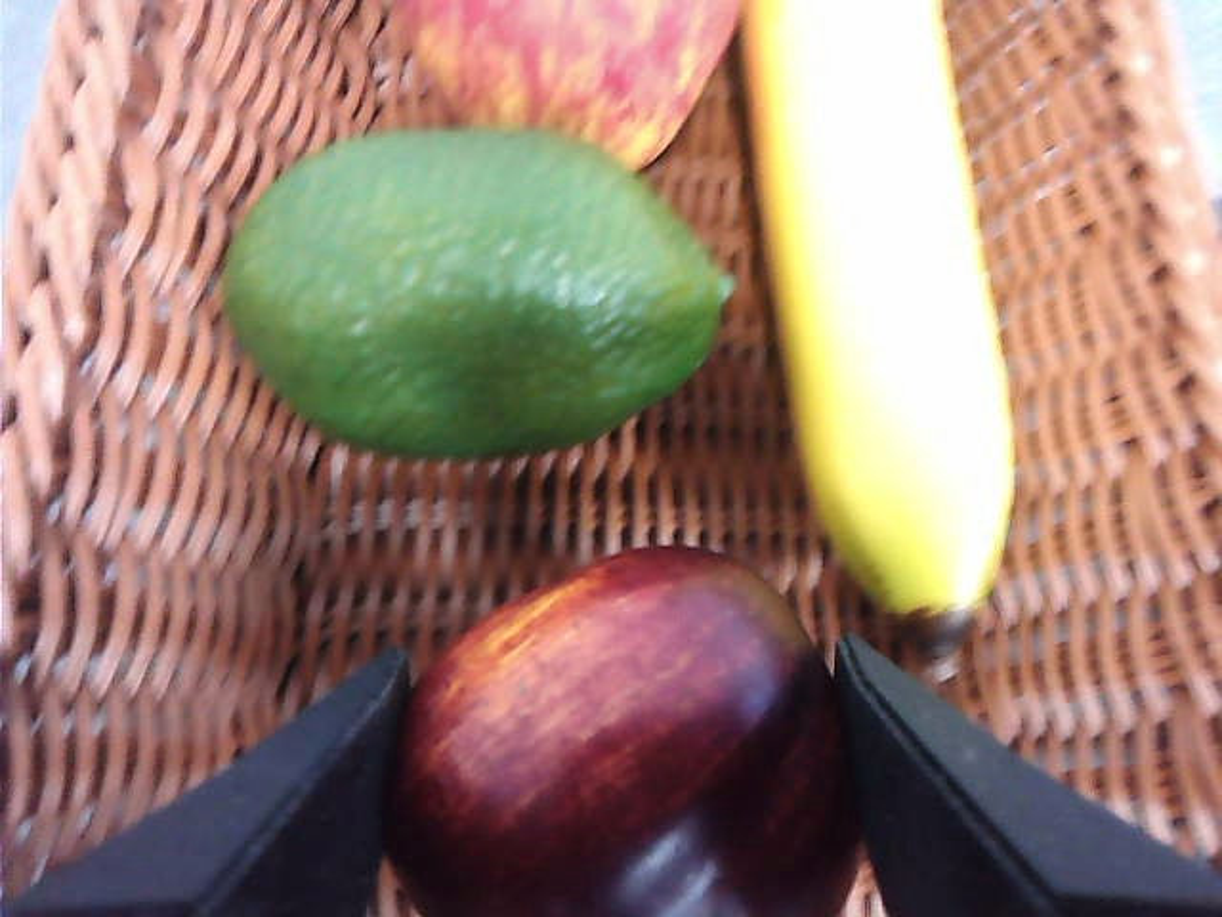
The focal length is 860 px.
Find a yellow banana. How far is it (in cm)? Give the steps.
Position in the image: (879, 325)
Edges: (779, 322), (990, 288)
Size in pixels = √((990 − 779)² + (322 − 288)²) = 214 px
True size ≈ 4.0 cm
Depth = focal length × true size / size in pixels = 860 × 4.0 / 214 = 16.1 cm
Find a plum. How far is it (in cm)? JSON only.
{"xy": [621, 734], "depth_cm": 9.2}
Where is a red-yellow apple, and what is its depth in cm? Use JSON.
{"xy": [564, 65], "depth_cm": 15.1}
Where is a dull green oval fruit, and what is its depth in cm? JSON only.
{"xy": [480, 287], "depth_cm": 13.6}
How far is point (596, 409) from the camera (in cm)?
15.1
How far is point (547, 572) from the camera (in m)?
0.174
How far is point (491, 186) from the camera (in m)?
0.139
